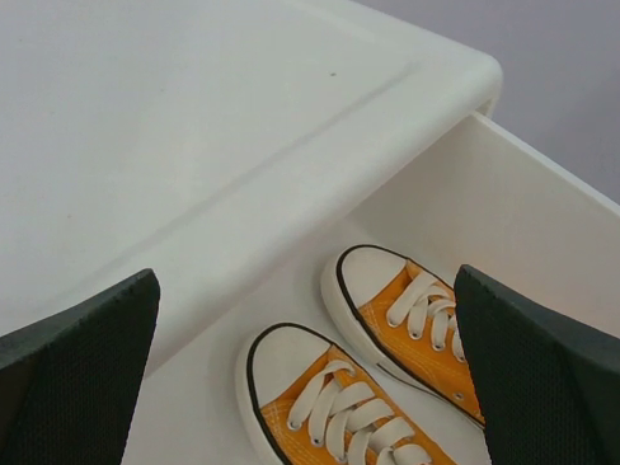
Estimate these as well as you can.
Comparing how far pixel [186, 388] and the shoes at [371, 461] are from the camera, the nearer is the shoes at [371, 461].
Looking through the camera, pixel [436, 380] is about 344 millimeters away.
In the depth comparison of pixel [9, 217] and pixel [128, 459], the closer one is pixel [9, 217].
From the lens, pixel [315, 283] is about 417 millimeters away.
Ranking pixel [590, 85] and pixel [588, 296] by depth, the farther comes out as pixel [590, 85].
